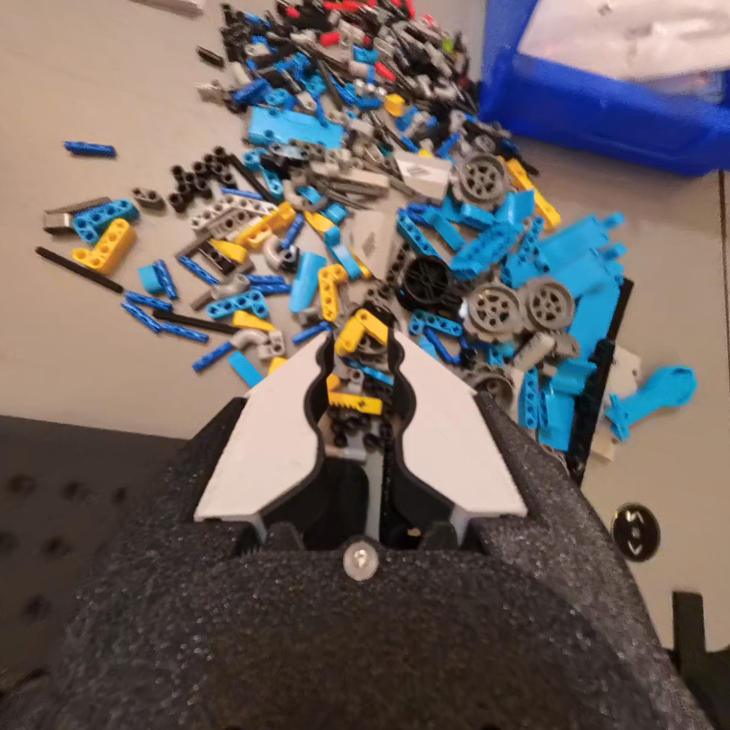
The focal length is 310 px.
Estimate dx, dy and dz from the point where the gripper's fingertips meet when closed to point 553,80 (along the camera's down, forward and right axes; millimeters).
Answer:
(-145, 21, 107)

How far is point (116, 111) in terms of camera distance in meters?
0.187

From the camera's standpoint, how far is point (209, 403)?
0.557 ft

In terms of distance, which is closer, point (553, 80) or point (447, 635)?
point (447, 635)

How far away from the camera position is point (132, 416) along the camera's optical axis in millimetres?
163

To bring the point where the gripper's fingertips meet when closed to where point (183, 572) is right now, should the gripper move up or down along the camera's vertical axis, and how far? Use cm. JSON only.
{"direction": "down", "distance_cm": 5.1}

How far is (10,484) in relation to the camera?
13.5cm

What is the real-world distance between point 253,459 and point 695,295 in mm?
322

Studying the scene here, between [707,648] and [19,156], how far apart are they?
1.644ft

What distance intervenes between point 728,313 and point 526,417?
19.4 centimetres

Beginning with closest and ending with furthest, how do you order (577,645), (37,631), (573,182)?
(577,645)
(37,631)
(573,182)

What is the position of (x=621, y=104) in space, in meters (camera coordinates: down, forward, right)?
(-0.153, 0.180, 0.151)

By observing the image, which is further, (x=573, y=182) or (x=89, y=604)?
(x=573, y=182)

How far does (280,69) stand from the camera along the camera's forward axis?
19.8cm

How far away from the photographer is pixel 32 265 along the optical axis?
16.7 centimetres

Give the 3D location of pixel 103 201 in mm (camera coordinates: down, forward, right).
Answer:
(-93, 174, -149)

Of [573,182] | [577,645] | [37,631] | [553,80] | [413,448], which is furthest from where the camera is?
[573,182]

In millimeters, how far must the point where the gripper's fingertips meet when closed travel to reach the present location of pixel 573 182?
211

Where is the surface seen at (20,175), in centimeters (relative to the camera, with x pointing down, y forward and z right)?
(-10.7, 17.3, -19.5)

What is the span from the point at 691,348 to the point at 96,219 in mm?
394

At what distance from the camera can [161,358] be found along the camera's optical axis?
170 millimetres

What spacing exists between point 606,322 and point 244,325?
231 mm

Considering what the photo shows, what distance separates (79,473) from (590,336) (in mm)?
293

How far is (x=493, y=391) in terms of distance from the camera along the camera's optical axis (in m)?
0.176

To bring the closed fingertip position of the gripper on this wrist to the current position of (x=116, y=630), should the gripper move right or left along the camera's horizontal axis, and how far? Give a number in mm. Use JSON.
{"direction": "left", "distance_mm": 37}

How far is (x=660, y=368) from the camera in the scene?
214mm

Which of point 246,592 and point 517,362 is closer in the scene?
point 246,592
